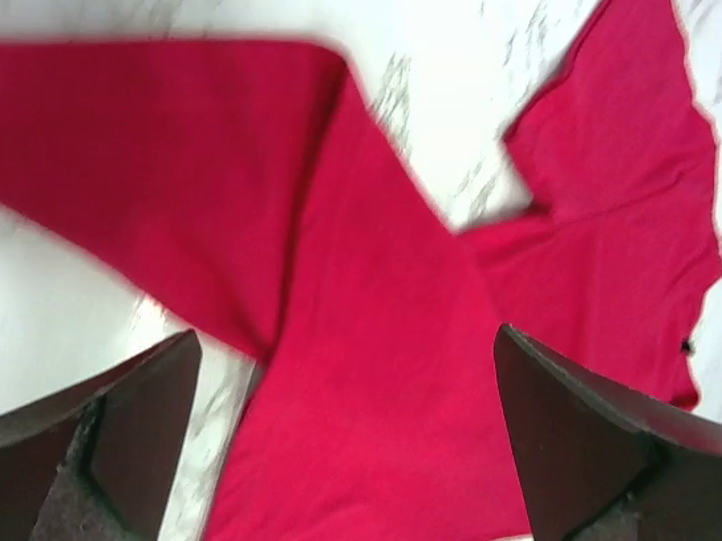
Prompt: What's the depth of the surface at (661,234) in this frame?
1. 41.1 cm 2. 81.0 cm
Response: 1

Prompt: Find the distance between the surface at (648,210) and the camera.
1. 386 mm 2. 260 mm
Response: 1

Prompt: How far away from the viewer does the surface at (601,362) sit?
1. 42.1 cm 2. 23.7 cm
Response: 1

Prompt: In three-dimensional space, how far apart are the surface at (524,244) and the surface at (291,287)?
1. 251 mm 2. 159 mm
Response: 2

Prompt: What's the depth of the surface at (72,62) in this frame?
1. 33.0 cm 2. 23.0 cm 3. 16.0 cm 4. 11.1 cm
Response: 3

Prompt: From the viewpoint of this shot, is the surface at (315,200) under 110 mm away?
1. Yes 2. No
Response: 2

